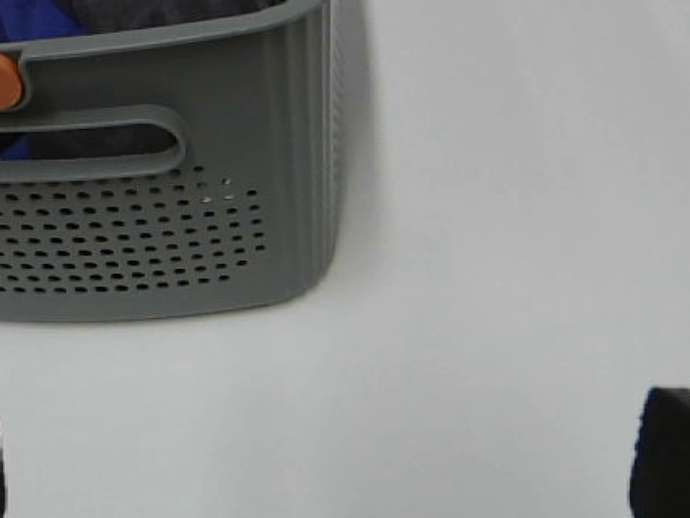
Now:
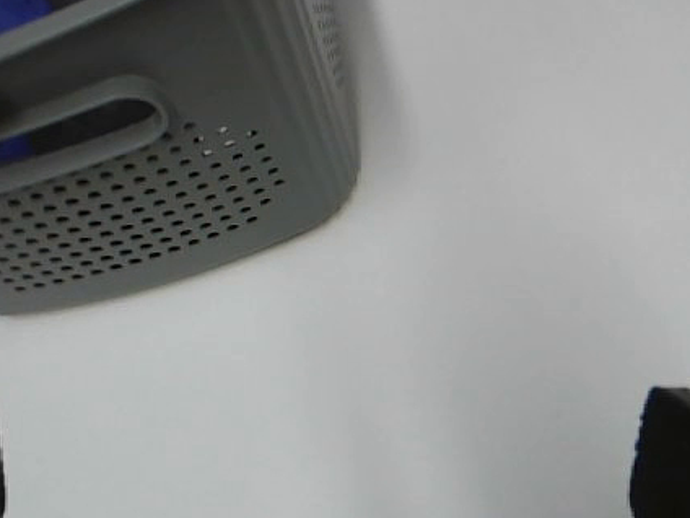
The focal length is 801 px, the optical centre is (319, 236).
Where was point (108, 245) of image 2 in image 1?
[82, 265]
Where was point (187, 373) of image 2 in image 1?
[120, 412]
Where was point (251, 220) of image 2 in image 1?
[223, 278]
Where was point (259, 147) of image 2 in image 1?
[253, 208]
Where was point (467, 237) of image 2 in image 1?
[417, 344]
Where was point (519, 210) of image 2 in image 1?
[469, 331]
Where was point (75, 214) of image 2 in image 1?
[64, 225]
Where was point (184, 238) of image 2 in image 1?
[155, 278]
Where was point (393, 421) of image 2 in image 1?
[311, 499]
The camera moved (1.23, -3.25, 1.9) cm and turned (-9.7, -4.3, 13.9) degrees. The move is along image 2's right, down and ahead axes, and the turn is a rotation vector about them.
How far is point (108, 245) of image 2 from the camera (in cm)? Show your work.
In image 1: (82, 265)
Lens distortion: small
Without the rotation = (82, 265) rotated by (9.7, 4.3, -13.9) degrees = (142, 179)
Parallax in y = 179 - 245 = -66 px
Pixels from centre = 179 - 236 = -57 px
Depth = (focal length × move down - pixels from centre × move ahead) / parallax = (801 × (-3.25) - (-57) × 1.9) / (-66) = (-2603.25 - (-108.3)) / (-66) = -2494.95 / (-66) = 37.8 cm
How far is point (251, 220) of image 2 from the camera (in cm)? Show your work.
In image 1: (223, 278)
Lens distortion: small
Without the rotation = (223, 278) rotated by (9.7, 4.3, -13.9) degrees = (279, 158)
Parallax in y = 158 - 220 = -62 px
Pixels from centre = 158 - 236 = -78 px
Depth = (focal length × move down - pixels from centre × move ahead) / parallax = (801 × (-3.25) - (-78) × 1.9) / (-62) = (-2603.25 - (-148.2)) / (-62) = -2455.05 / (-62) = 39.6 cm
